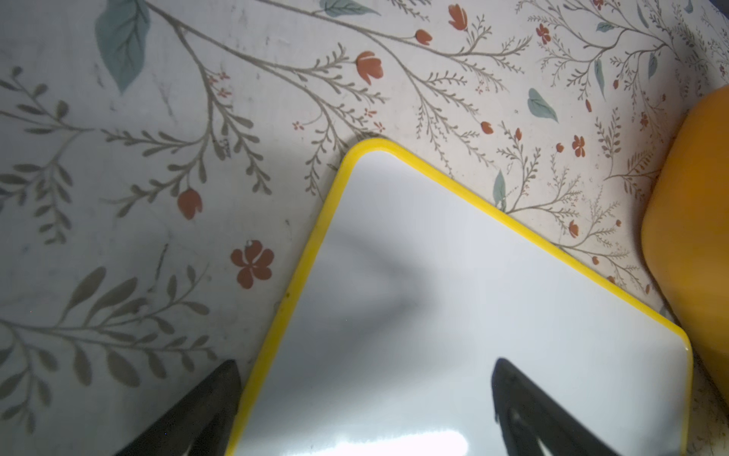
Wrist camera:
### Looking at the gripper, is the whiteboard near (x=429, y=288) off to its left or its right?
right

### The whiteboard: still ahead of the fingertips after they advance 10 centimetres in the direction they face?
nope

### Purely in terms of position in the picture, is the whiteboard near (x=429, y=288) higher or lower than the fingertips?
higher

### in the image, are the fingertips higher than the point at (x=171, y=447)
yep

